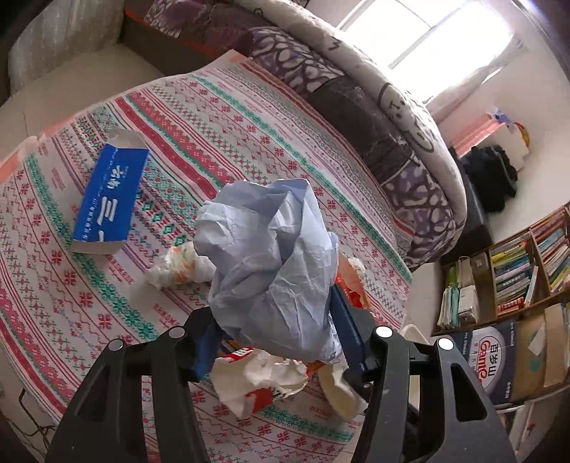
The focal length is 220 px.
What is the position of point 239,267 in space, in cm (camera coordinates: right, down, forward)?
(-1.7, 1.3, 9.0)

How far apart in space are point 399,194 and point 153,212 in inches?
19.98

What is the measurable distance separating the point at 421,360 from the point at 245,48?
65.2 centimetres

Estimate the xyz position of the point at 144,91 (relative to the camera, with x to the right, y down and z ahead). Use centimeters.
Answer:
(-22.0, -23.4, 24.5)

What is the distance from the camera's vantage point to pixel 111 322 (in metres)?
0.148

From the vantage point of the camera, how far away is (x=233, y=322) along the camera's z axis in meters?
0.090

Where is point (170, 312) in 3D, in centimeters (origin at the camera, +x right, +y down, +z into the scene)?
(-10.6, 7.3, 18.3)

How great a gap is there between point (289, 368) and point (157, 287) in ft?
0.461

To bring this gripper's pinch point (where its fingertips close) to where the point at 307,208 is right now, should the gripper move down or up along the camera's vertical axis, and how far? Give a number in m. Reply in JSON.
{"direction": "up", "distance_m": 0.048}

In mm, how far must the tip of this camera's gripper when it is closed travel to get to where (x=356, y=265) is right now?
182

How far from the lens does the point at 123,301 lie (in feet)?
0.531

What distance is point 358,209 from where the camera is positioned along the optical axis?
0.374 meters

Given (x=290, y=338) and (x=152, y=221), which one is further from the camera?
(x=152, y=221)

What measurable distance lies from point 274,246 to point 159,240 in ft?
0.536

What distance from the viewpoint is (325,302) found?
3.97 inches

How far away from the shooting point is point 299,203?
0.106 m

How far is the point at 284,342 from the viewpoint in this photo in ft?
0.300

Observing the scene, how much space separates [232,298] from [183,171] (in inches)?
8.17

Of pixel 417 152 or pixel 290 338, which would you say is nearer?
pixel 290 338

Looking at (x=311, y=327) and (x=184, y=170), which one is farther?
(x=184, y=170)

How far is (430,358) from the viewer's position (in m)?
0.061

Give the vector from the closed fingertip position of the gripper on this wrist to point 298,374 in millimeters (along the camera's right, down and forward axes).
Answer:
(16, 90, 40)

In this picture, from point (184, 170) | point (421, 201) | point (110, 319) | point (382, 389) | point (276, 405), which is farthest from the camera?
point (421, 201)

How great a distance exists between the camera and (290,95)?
42.2cm

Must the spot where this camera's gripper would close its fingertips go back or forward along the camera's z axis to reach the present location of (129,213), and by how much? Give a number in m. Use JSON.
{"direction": "forward", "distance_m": 0.030}

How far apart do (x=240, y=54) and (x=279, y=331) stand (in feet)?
1.968

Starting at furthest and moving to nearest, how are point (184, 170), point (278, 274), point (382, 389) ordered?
point (184, 170) → point (278, 274) → point (382, 389)
